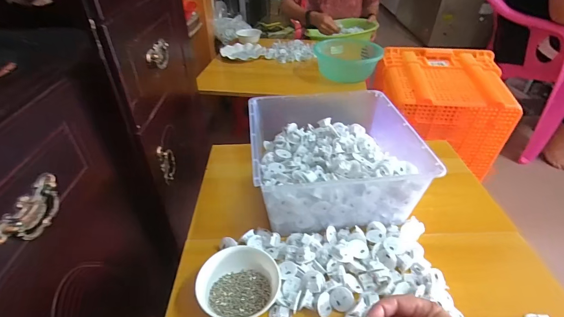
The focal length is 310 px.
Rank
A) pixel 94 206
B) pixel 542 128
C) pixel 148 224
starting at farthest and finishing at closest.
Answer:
pixel 542 128
pixel 148 224
pixel 94 206

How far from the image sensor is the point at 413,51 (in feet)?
3.436

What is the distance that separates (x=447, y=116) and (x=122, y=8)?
85.2cm

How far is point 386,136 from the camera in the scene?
0.702 m

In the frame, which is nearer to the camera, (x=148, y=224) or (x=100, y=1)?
(x=100, y=1)

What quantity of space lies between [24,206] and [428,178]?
532mm

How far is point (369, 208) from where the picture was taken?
0.528 meters

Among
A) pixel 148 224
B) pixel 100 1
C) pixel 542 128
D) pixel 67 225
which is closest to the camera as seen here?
pixel 100 1

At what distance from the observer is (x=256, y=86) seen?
1.096 m

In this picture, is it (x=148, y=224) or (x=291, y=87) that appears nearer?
(x=148, y=224)

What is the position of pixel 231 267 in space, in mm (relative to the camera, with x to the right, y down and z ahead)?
(-81, 175, 495)

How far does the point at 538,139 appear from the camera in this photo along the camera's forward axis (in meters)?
1.359

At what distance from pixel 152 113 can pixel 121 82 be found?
0.360 feet

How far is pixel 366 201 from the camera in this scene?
0.515m

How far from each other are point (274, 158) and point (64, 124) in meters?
0.350

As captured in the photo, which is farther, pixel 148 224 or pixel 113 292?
pixel 148 224

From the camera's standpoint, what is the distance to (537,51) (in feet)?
4.029

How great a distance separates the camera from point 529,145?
4.574 ft

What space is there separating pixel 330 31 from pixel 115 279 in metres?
1.210

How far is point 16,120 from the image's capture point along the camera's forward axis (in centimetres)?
31.1

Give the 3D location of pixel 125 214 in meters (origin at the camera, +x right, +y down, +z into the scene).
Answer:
(-0.283, 0.102, 0.558)

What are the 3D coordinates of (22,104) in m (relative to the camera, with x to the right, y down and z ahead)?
(-0.268, -0.055, 0.319)

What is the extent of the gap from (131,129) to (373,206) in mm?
421
